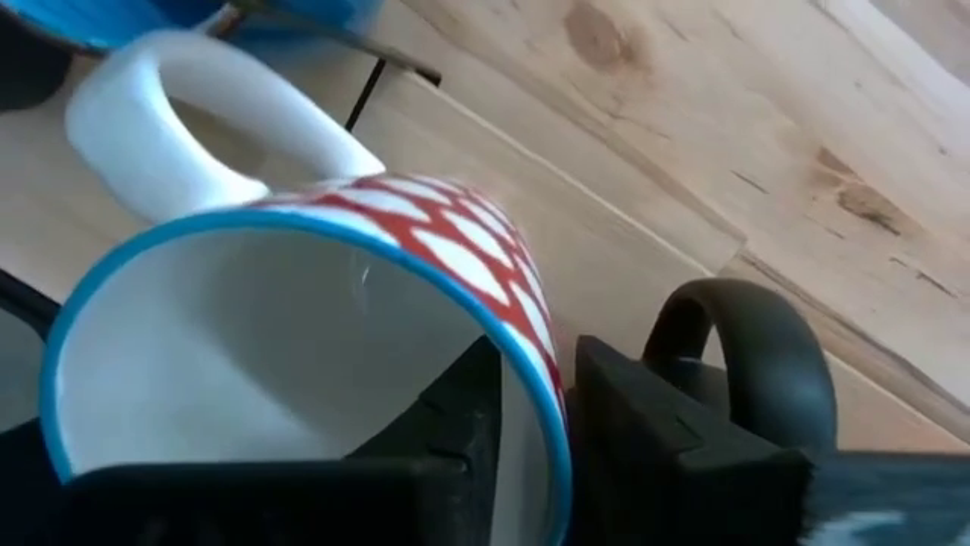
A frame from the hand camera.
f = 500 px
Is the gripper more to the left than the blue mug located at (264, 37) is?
No.
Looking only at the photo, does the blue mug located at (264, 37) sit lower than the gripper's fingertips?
No.
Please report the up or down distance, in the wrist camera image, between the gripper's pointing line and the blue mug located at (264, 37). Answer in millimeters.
Up: 76 mm.
